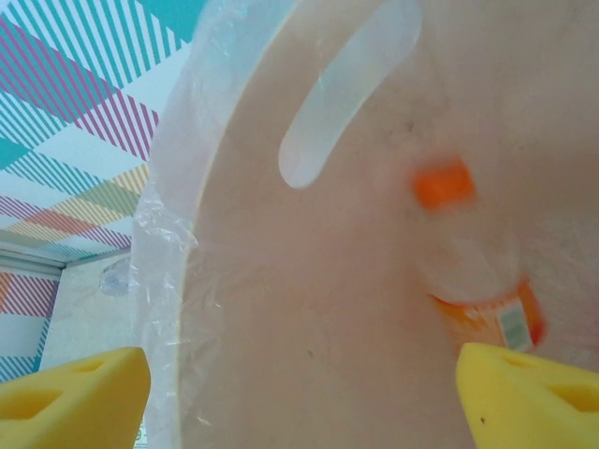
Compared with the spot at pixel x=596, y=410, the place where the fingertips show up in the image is higher.
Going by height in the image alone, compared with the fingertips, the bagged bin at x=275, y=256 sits higher.
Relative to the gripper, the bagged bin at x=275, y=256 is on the left.
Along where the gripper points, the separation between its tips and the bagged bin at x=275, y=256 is 7 centimeters.
